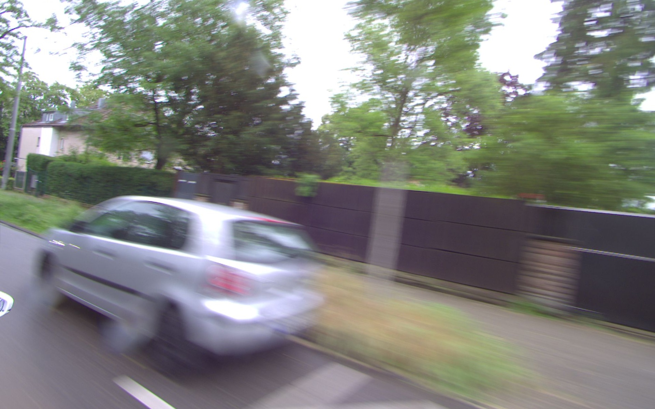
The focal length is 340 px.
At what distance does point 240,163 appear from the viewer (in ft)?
40.2

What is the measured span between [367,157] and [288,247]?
18.2 metres

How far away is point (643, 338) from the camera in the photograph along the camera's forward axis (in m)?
5.74

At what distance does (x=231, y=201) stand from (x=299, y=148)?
13.7ft

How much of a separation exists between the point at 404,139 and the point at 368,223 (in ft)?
12.7

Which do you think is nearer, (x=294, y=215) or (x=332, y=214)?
(x=332, y=214)

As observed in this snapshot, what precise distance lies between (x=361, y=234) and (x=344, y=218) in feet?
2.00

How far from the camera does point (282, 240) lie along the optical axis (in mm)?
3870

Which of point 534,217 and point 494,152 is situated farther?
point 494,152

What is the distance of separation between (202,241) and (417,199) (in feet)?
19.2

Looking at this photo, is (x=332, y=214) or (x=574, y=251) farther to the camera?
(x=332, y=214)

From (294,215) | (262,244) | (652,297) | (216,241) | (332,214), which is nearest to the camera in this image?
(216,241)

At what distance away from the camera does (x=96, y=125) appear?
1350cm

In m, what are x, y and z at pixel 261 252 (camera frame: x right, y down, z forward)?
(-0.73, 0.40, 3.68)

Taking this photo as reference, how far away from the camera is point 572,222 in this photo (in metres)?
6.66

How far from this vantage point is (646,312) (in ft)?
19.8

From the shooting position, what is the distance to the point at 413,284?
25.3 ft

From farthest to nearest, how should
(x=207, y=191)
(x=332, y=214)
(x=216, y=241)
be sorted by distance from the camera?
(x=207, y=191) → (x=332, y=214) → (x=216, y=241)

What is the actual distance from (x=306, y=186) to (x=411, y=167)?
12070 millimetres

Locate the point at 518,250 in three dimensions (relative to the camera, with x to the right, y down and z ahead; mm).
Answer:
(3768, 695, 6695)

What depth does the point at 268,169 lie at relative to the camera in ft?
43.6

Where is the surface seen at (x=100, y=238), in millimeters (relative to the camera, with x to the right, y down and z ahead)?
(-2441, 256, 3593)

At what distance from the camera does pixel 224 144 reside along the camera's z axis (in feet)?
38.1
